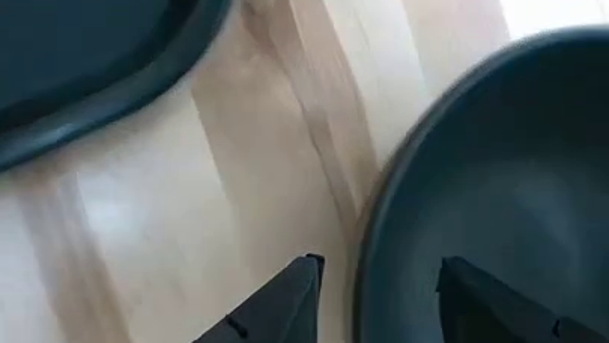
What distance is the dark bowl at pixel (587, 232) from the camera at? (in cm) 17.8 cm
The tray at pixel (30, 42) is how far from the camera? (in cm) 16.7 cm
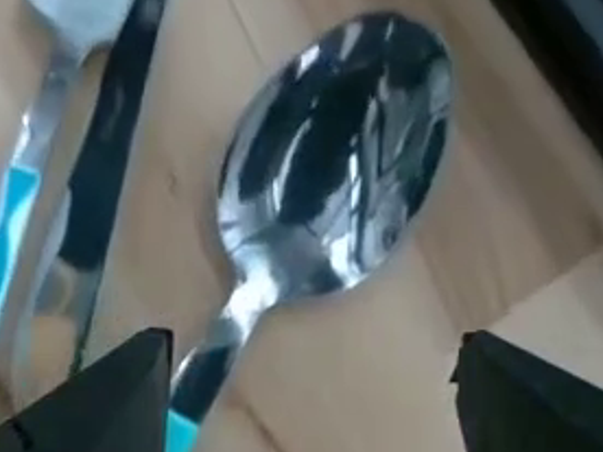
What distance is the spot at pixel (560, 306) from the camera at? (in cm) 14.8 cm
The dark-bladed knife at pixel (116, 101) is how far from the camera? (in cm) 14.1 cm
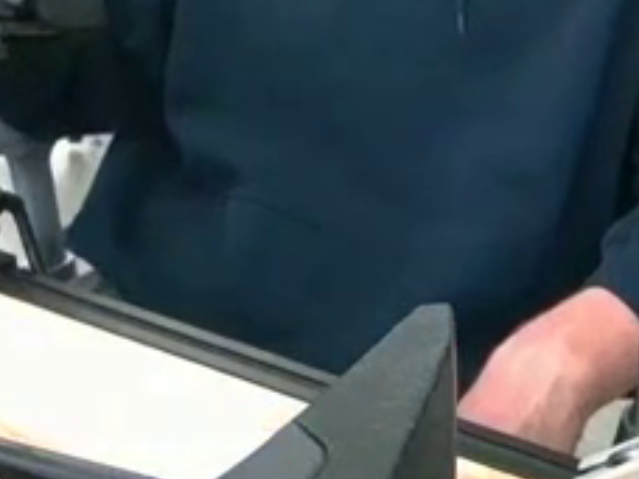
What distance is the spot at pixel (494, 133) from the camera at? (in cm) 60.7 cm
The spot at pixel (113, 183) is how far from the camera? (in cm) 74.6 cm
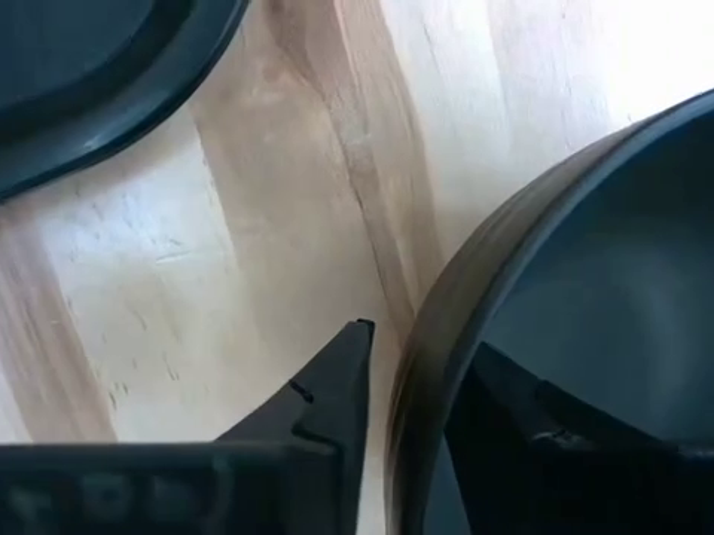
What distance is the bowl at pixel (667, 297) from the camera at? (in cm) 14.1 cm
The spot at pixel (268, 410) is how far from the camera? (in cm) 6.8 cm
